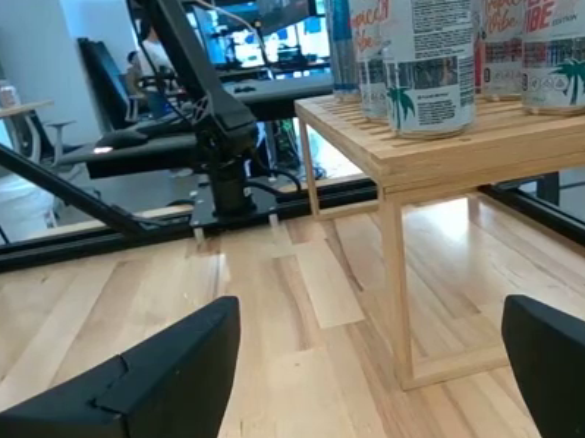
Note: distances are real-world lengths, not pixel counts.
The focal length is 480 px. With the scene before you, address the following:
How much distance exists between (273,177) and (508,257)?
0.456 metres

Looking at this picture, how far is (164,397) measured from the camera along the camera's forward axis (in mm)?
70

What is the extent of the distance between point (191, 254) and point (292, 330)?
0.842 feet

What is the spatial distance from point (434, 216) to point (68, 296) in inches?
18.32

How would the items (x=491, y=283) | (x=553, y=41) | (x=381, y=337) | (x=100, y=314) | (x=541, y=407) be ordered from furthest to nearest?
(x=100, y=314), (x=491, y=283), (x=381, y=337), (x=553, y=41), (x=541, y=407)

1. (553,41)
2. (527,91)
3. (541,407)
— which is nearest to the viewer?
(541,407)

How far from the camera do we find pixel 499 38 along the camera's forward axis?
0.374 metres

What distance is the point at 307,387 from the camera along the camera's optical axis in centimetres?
35.1

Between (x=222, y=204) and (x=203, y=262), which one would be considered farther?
(x=222, y=204)

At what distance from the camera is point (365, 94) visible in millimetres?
373

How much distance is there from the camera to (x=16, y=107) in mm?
2793

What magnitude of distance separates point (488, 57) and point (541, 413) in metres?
0.365

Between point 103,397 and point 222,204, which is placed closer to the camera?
point 103,397

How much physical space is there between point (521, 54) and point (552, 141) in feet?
0.411

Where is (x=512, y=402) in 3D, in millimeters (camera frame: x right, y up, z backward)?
(146, -122, -299)

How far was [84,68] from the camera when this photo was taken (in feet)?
14.493

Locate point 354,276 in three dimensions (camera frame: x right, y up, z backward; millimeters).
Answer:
(66, -61, -502)

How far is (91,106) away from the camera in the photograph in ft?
15.186

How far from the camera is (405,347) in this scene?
319mm

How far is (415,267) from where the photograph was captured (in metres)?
0.497

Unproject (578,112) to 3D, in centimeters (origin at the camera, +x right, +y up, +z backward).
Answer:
(18.8, 7.1, -29.8)

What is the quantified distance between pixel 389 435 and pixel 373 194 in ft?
1.504

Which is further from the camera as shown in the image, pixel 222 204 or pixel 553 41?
pixel 222 204
